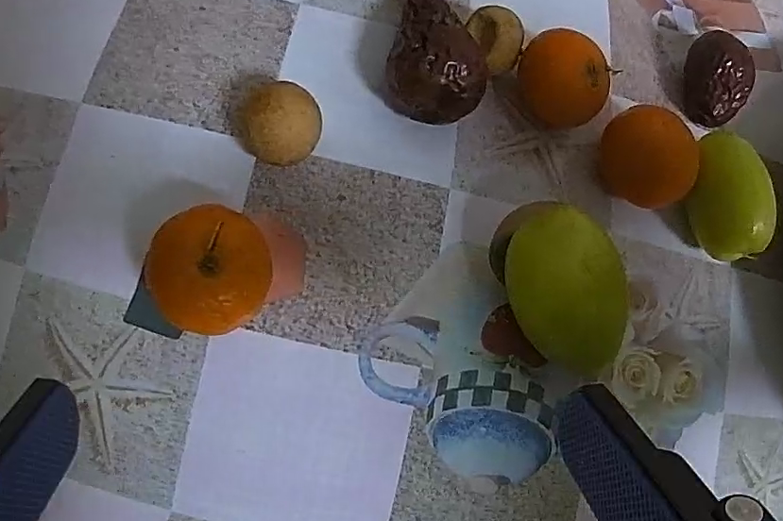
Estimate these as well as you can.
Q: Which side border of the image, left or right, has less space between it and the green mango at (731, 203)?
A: Right.
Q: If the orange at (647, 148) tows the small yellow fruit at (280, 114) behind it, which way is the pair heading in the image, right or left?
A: Right.
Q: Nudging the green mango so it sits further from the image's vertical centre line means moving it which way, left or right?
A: Right.
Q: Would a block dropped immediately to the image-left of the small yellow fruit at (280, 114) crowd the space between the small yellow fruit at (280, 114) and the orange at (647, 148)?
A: No.
